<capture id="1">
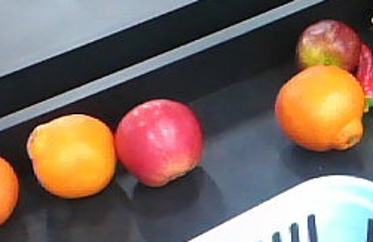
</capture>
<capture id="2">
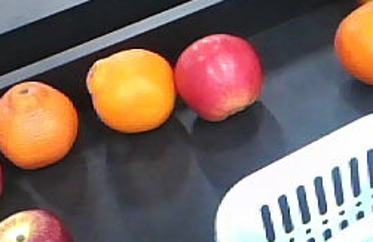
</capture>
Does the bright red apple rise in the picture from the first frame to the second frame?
yes
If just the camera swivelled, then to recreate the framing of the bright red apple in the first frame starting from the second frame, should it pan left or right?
right
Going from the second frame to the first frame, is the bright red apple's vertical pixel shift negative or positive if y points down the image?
positive
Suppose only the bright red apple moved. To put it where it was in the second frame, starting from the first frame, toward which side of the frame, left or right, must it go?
right
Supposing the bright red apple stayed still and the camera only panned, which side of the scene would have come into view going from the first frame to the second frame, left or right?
left
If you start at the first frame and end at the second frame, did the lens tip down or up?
down
